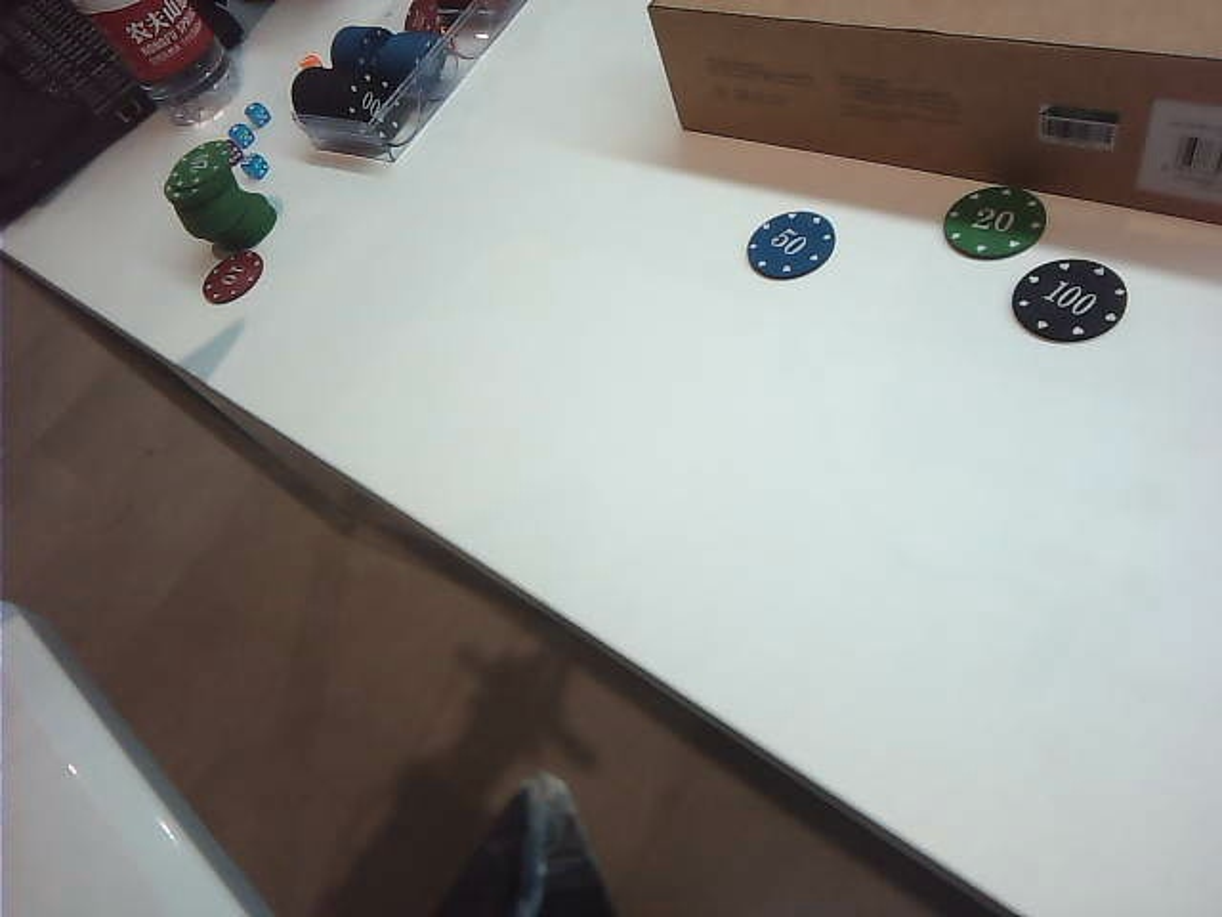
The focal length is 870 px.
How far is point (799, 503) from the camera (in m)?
0.318
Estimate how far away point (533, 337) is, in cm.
40.8
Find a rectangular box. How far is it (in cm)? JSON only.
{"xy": [957, 86], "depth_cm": 34.4}
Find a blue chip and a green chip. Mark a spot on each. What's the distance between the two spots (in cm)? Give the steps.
Blue chip: at (791, 245), depth ~ 38.4 cm
Green chip: at (995, 222), depth ~ 35.6 cm
Offset in the image plane ~ 7.8 cm
Depth offset = 38.4 - 35.6 = 2.8 cm
Straight-line distance = sqrt(offset in the image plane**2 + depth offset**2) = sqrt(7.8**2 + 2.8**2) = 8.3 cm
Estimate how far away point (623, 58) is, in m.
0.506
